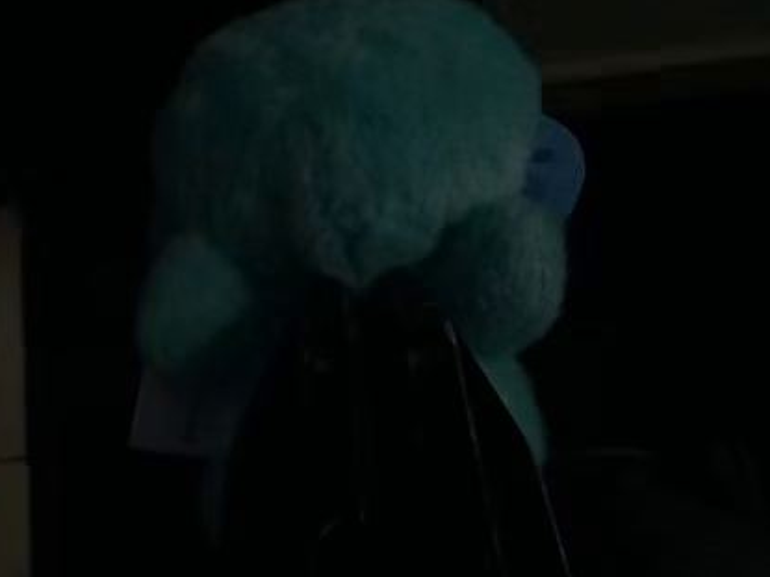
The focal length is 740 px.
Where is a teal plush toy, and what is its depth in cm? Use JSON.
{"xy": [347, 134], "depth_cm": 10.5}
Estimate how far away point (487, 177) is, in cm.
11.0
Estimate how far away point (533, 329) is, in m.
0.104
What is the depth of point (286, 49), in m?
0.121
